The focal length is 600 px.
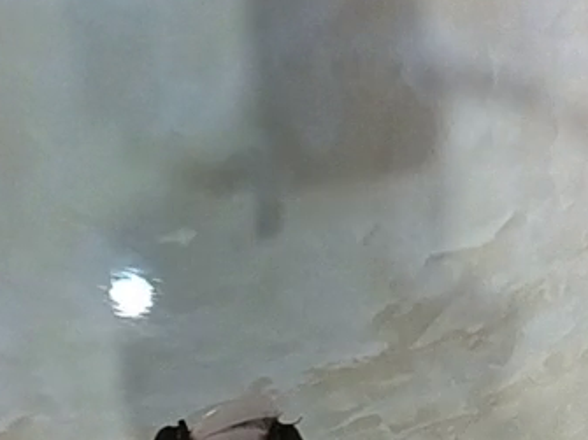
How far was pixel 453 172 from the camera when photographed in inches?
5.69

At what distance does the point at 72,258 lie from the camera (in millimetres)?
139

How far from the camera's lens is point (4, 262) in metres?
0.137

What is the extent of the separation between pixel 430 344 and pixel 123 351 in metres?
0.084

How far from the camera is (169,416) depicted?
163mm

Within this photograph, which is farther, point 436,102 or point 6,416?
point 6,416

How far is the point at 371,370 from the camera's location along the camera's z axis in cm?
16.5

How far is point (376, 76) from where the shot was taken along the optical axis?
0.132 metres

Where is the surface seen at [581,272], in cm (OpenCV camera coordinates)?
(8.5, 1.7, 16.4)

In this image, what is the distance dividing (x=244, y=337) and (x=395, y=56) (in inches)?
3.14

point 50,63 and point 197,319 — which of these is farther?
point 197,319

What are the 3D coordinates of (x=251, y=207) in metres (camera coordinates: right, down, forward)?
(-0.010, -0.003, 0.140)

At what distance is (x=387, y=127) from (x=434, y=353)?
0.227ft

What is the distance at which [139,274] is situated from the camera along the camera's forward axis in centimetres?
14.3

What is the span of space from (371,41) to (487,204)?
53mm

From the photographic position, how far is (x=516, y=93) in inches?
5.46

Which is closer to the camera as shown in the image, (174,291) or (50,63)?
(50,63)

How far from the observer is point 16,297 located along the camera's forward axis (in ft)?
0.464

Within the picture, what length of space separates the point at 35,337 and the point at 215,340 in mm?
48

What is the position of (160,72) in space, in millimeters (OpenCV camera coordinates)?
(-29, -32, 124)

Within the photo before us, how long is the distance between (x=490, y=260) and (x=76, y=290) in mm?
108
